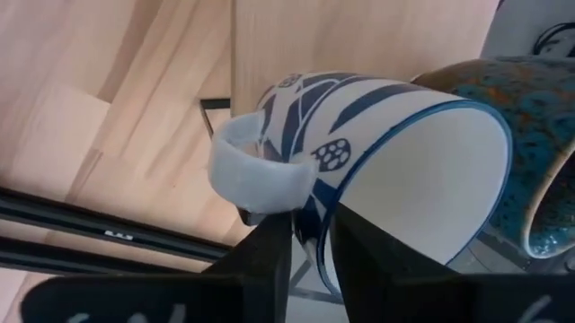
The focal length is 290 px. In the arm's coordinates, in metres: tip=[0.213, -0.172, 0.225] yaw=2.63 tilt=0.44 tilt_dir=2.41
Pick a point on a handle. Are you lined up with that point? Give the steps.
Handle: at (256, 175)
Spot straight below the gripper: (200, 90)
Error right in the image ≈ -0.020 m, ignoring height (the point only appears right of the landing spot because of the viewpoint)
Error up in the image ≈ 0.017 m, ignoring height (the point only appears below the landing spot because of the viewpoint)
Image right, in the arm's axes = (cos(yaw), sin(yaw)) = (cos(2.63), sin(2.63)) = (-0.872, 0.490)
Image up, in the arm's axes = (-sin(yaw), cos(yaw)) = (-0.490, -0.872)
Move = error right × image right + error up × image up = -0.020 × (-0.872, 0.490) + 0.017 × (-0.490, -0.872) = (0.009, -0.025) m
Goal = tip + move = (0.213, -0.172) + (0.009, -0.025) = (0.222, -0.197) m
Distance to move = √(0.009² + (-0.025)²) = 0.027 m
Lined up (within 0.02 m)? 0.027 ≥ 0.02, so no
